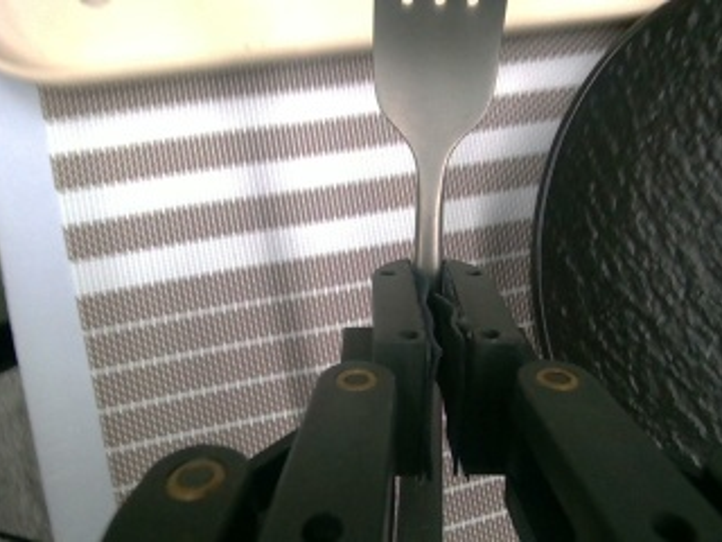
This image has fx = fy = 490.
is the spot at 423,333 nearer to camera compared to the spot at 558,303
yep

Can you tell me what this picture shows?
A dark robotic gripper is holding a metal fork by its handle above a striped placemat, beside a textured black plate.

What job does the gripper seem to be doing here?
Placing or picking up a fork

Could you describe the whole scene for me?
A dark gripper with brass-coloured fittings holds a silver fork over a brown and white striped mat. A round black plate with a rough texture sits on the right, and part of a cream-coloured object with a rounded corner is visible along the top. A pale surface shows at the left, past the edge of the mat.

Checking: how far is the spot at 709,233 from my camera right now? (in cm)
Its depth is about 17.3 cm.

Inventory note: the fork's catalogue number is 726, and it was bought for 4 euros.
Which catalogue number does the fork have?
The fork's catalogue number is 726.

